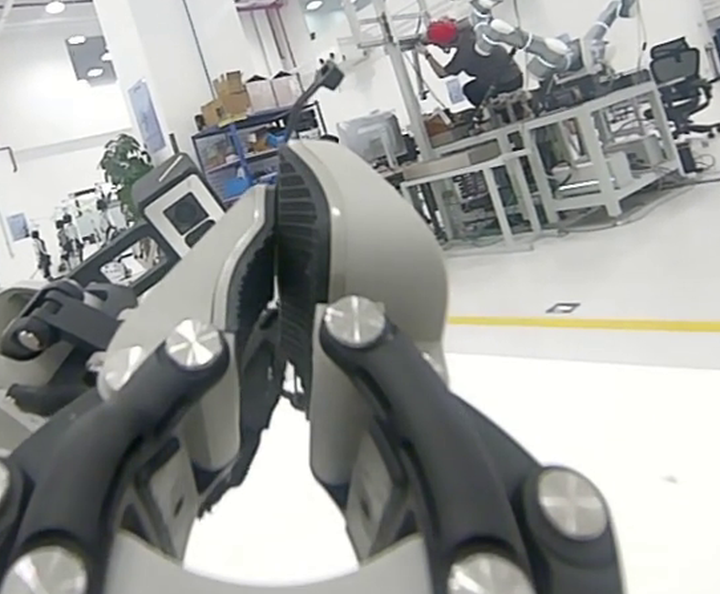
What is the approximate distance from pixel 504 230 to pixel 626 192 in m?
0.77

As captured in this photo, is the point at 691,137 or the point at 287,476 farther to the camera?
the point at 691,137

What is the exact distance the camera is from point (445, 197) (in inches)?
181.63

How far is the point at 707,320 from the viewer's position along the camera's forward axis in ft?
7.99

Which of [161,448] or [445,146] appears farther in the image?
[445,146]

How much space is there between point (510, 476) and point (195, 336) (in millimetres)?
46

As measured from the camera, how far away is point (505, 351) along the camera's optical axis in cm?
264.3

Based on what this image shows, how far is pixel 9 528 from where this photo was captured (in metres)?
0.07

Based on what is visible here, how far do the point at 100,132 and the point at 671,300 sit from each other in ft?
21.63

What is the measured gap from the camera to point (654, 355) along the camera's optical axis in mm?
2286

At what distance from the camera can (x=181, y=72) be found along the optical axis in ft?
15.95

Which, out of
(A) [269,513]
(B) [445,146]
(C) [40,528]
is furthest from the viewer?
(B) [445,146]

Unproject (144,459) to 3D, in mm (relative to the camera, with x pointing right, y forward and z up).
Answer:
(-29, 80, -21)

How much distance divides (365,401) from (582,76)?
4461 mm

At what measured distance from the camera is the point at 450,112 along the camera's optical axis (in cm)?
459.4

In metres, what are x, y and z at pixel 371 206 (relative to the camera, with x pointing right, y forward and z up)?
(0.001, 0.110, 0.018)

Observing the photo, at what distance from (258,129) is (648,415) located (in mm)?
4777

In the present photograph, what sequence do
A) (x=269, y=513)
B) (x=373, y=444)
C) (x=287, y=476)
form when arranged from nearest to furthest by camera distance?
(x=373, y=444)
(x=269, y=513)
(x=287, y=476)

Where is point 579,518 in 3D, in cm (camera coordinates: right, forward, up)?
(2.4, 7.9, -2.4)

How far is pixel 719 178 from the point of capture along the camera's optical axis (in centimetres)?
429.2

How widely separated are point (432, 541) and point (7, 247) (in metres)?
8.14

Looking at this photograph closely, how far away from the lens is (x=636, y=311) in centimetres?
264.1

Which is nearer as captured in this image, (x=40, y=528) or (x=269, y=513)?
(x=40, y=528)
